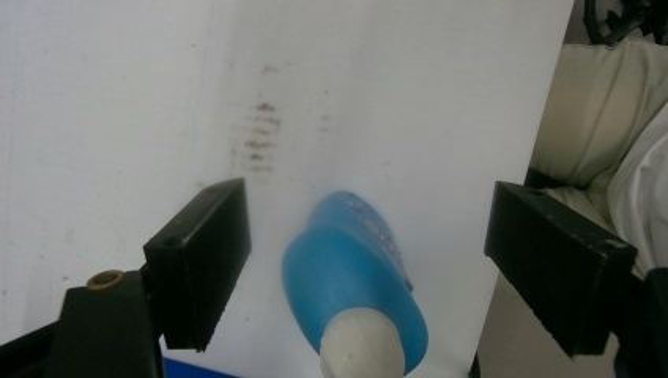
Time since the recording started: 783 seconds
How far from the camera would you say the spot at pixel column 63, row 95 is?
31.8 centimetres

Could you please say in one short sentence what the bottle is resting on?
The bottle is on a flat white surface.

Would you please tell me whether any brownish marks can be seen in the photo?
Yes, there are some.

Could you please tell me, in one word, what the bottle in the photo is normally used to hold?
Liquid

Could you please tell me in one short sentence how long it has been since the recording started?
It has been 783 seconds since the recording started.

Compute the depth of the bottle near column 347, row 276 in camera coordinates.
15.3 centimetres

